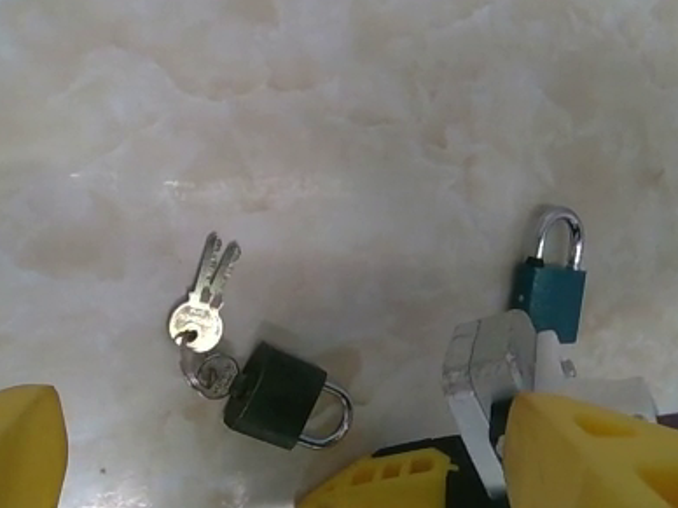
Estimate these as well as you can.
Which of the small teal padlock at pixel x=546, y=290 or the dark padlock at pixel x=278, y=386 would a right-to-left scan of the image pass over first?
the small teal padlock
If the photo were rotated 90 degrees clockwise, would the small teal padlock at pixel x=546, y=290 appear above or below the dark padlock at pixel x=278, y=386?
below
